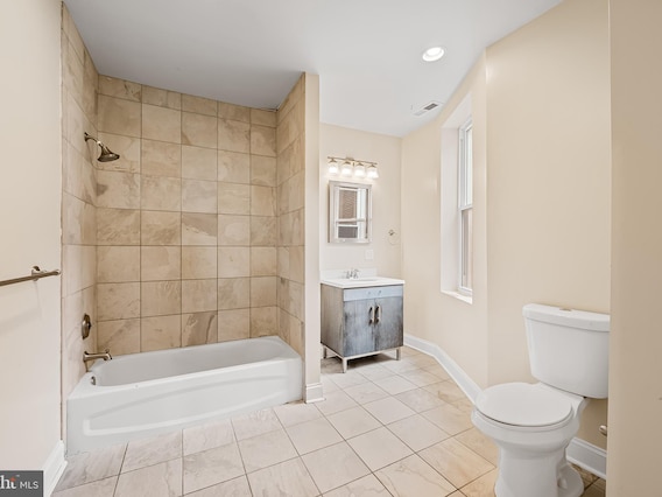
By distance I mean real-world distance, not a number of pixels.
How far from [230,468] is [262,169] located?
89.2 inches

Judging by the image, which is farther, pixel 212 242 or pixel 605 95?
pixel 212 242

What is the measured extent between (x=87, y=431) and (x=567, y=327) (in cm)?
263

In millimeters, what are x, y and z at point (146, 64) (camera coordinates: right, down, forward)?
(-1315, -1309, 2153)

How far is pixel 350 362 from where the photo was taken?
301 cm

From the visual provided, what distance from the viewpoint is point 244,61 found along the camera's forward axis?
211 cm

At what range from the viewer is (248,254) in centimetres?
278

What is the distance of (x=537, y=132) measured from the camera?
1.71 meters

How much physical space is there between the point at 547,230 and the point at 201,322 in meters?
2.63

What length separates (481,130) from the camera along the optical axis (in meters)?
2.07

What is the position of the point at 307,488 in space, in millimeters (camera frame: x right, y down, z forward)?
(-112, 1138, 1421)

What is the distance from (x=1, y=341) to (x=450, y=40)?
2.69m

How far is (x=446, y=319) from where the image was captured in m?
2.81

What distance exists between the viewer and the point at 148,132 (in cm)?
242

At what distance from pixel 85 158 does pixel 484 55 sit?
9.05ft

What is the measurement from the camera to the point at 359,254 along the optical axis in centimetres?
334

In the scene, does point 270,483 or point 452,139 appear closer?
point 270,483

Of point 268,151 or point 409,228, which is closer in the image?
point 268,151

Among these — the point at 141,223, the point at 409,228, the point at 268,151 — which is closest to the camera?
the point at 141,223

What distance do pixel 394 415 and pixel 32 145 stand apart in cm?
246

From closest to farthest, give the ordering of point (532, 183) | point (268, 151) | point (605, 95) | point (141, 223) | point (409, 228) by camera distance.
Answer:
1. point (605, 95)
2. point (532, 183)
3. point (141, 223)
4. point (268, 151)
5. point (409, 228)

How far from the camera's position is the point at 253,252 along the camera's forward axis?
2.80m

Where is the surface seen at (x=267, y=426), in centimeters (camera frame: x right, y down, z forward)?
(-41, 116, 195)
